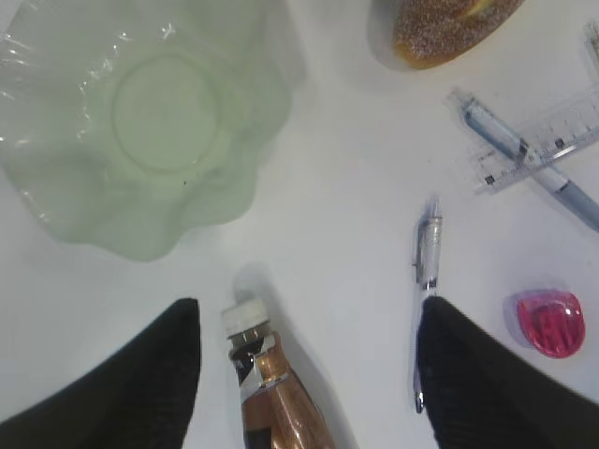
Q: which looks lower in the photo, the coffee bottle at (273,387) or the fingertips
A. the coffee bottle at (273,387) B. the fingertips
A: A.
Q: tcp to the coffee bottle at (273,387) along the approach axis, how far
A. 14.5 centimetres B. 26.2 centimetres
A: A.
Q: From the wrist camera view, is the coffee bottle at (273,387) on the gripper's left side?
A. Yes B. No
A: A.
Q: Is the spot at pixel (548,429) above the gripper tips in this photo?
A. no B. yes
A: A.
